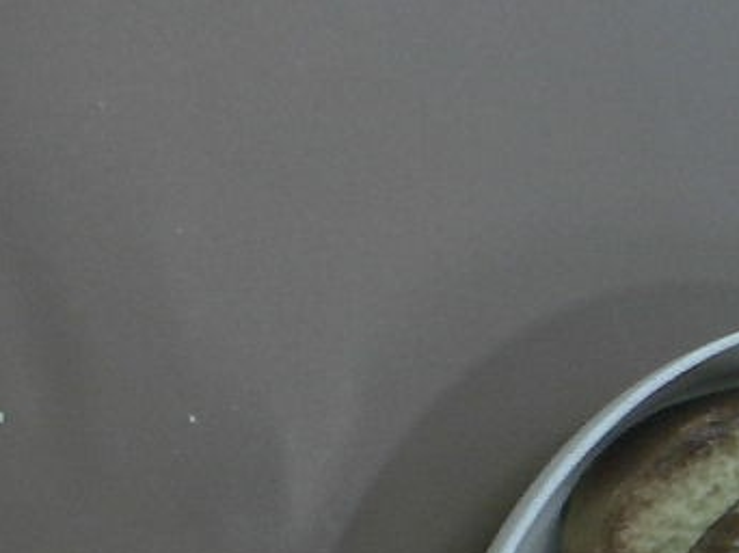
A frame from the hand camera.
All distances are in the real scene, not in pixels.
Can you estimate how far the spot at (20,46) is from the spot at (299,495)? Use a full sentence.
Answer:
Measured in 3D, the distance from the spot at (299,495) to the spot at (20,46) is 0.100 m.
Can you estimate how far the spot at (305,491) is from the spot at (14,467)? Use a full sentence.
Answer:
Measured in 3D, the distance from the spot at (14,467) to the spot at (305,491) is 0.055 m.
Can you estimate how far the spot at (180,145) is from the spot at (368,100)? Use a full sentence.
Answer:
Measured in 3D, the distance from the spot at (368,100) to the spot at (180,145) is 0.041 m.
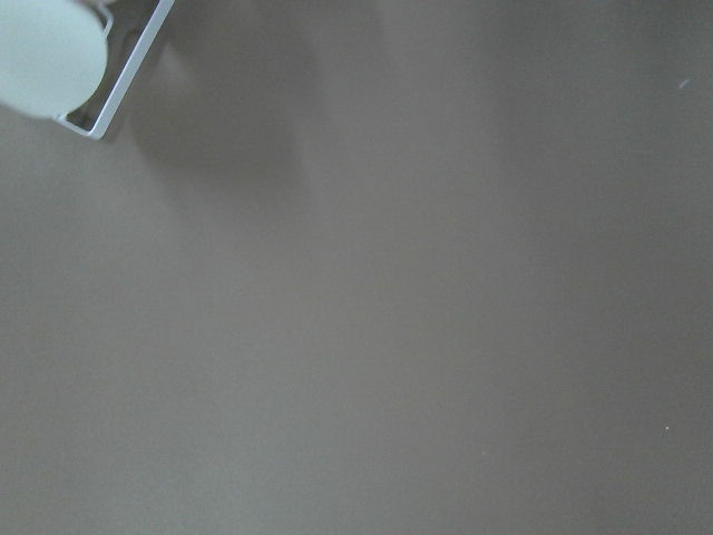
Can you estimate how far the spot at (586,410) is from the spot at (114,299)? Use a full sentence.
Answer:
Measured in 3D, the distance from the spot at (114,299) to the spot at (586,410) is 0.361 m.
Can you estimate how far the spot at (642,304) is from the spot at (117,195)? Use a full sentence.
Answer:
Measured in 3D, the distance from the spot at (117,195) to the spot at (642,304) is 0.399 m.
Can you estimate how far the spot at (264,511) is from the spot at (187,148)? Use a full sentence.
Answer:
Measured in 3D, the distance from the spot at (187,148) to the spot at (264,511) is 0.279 m.
